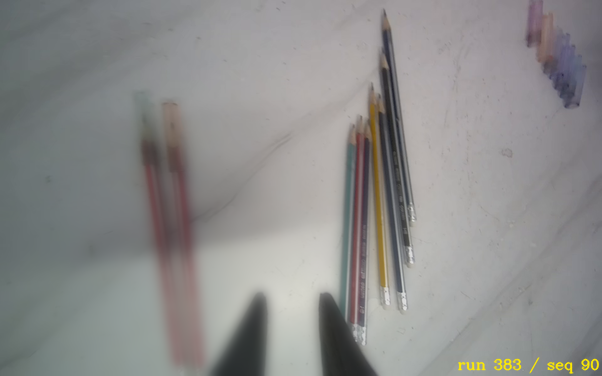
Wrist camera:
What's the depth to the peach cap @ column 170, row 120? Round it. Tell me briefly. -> 16 centimetres.
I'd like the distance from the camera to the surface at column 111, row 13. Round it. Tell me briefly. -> Roughly 15 centimetres from the viewpoint.
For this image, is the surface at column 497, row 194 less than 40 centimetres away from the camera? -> Yes
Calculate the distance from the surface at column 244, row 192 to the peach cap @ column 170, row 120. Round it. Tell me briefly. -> roughly 7 centimetres
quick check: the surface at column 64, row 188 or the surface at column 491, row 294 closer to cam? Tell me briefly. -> The surface at column 64, row 188, I think.
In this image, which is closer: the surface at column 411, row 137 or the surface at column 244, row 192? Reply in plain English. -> The surface at column 244, row 192, by the look of it.
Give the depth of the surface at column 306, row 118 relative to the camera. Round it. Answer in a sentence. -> The depth is 18 centimetres.
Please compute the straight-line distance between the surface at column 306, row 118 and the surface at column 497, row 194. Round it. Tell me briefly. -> 22 centimetres
